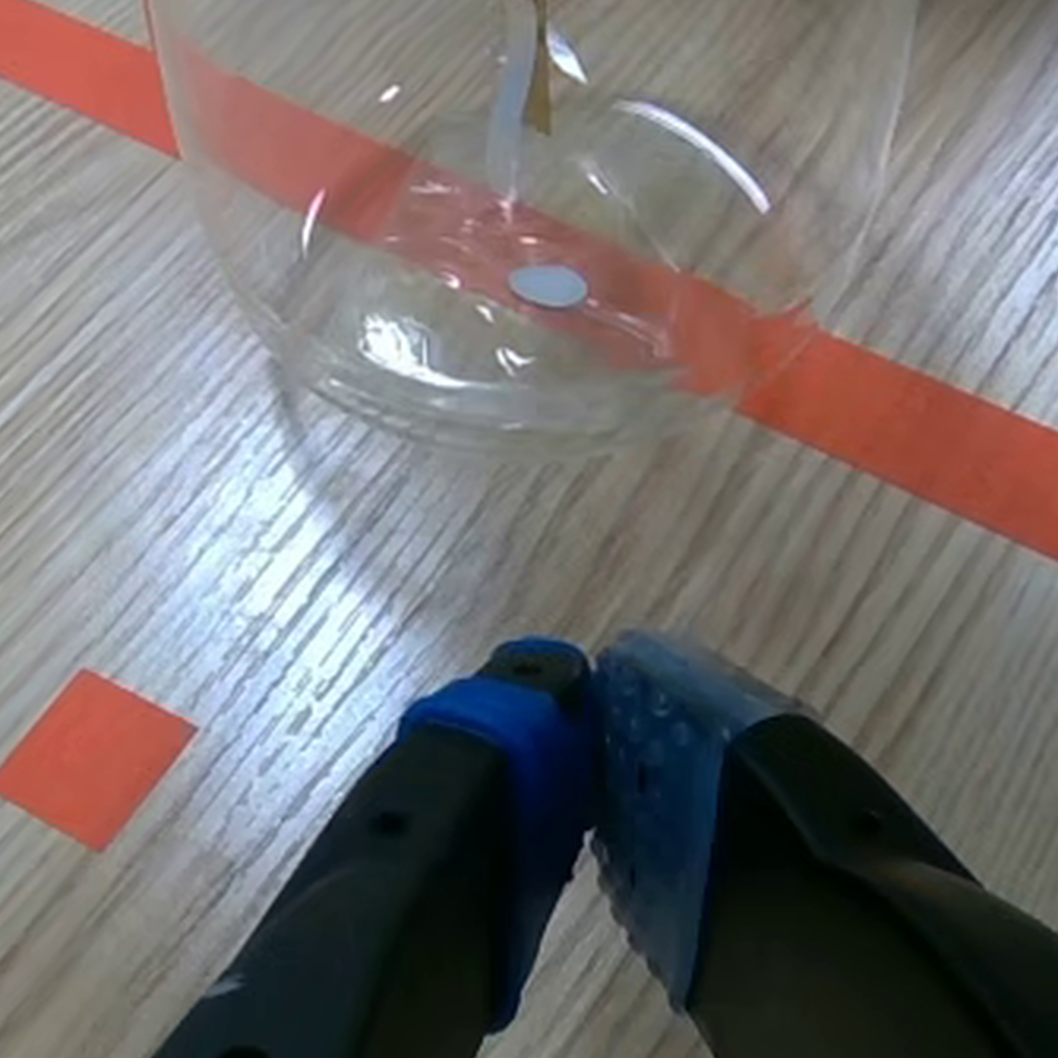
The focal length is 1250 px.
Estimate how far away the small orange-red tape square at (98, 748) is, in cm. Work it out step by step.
Actual span ≈ 2.0 cm
Opposite edges: (43, 821), (139, 696)
Apparent span = √((139 − 43)² + (821 − 696)²) = 158 px
Depth = focal length × actual span / apparent span = 1250 × 2.0 / 158 = 15.8 cm
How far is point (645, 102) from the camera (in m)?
0.211
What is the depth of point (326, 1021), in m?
0.071
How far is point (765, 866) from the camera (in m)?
0.096
